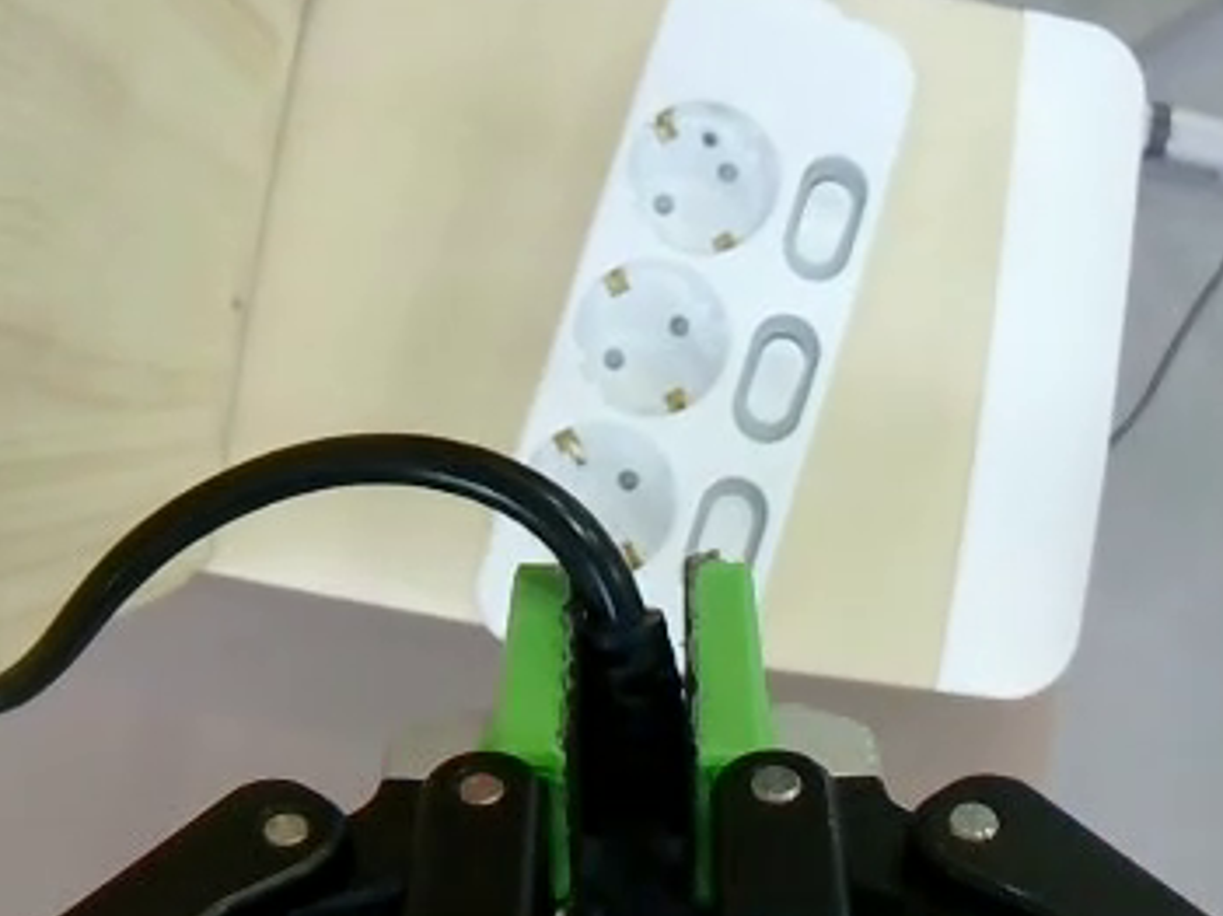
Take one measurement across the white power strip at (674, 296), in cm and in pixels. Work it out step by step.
Actual size ≈ 6.8 cm
Edge pixels: (576, 264), (839, 350)
Apparent size = √((839 − 576)² + (350 − 264)²) = 277 px
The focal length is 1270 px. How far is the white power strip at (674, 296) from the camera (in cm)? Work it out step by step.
Depth = focal length × actual size ÷ apparent size = 1270 × 6.8 ÷ 277 = 31.2 cm
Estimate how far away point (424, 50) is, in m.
0.353
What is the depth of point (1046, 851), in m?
0.092
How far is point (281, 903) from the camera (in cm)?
9.2
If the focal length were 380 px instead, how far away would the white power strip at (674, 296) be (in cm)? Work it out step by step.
Depth = focal length × actual size ÷ apparent size = 380 × 6.8 ÷ 277 = 9.3 cm
